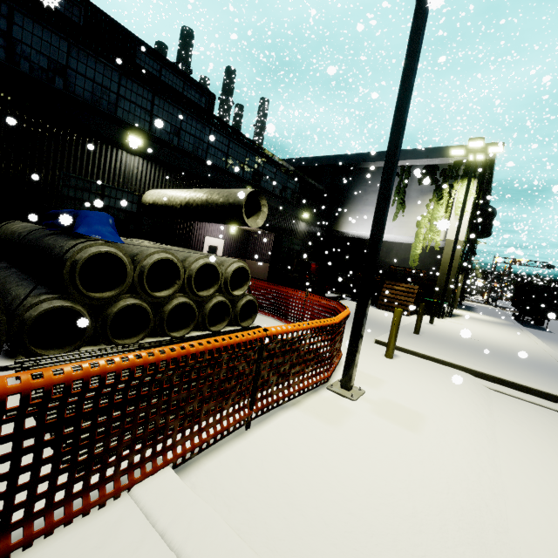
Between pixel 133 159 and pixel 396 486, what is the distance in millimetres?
11677

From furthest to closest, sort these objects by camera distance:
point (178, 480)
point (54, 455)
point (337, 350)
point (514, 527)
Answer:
1. point (337, 350)
2. point (514, 527)
3. point (178, 480)
4. point (54, 455)

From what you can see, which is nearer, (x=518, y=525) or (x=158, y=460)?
(x=158, y=460)

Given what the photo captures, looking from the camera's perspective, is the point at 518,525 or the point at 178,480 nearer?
the point at 178,480

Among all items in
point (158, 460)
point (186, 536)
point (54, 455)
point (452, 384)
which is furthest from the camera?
point (452, 384)

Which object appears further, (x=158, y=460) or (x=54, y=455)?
(x=158, y=460)

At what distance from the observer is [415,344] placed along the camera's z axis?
8.74 m

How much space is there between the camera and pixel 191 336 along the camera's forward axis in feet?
18.9

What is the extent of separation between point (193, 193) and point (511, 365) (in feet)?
35.9

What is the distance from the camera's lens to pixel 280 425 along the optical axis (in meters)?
3.56

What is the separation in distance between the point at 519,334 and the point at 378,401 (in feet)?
47.6

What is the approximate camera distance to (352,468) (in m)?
3.03

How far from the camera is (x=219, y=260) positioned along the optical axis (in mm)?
7371

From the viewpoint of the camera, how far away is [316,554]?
6.75 ft

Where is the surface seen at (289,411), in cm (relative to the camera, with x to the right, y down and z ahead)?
(14, 186, 393)

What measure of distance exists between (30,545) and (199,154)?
13011 millimetres

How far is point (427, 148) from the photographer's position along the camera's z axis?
1823cm

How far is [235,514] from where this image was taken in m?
2.26

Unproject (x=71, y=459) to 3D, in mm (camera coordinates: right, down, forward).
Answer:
(-1352, 1177, 1814)

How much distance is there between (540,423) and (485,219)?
2470cm

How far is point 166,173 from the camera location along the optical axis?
11172mm

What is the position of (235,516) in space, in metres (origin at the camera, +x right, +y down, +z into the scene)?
(-0.35, 1.91, 2.25)

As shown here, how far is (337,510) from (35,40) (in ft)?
40.6
